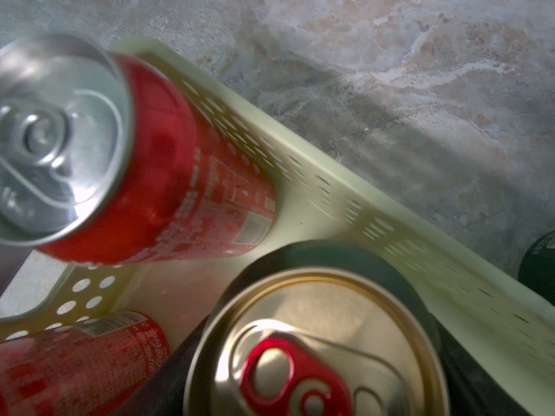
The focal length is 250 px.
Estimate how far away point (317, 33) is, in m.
0.192
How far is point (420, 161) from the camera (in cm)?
17.1
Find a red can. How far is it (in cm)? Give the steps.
Position in the image: (96, 172)
Opposite edges: (87, 263), (146, 63)
Apparent size = sqrt((146 - 87)^2 + (263 - 63)^2) = 209 px
Real size: about 5.9 cm
Distance from the camera = focal length * real size / apparent size = 250 * 5.9 / 209 = 7.1 cm
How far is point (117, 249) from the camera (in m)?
0.078
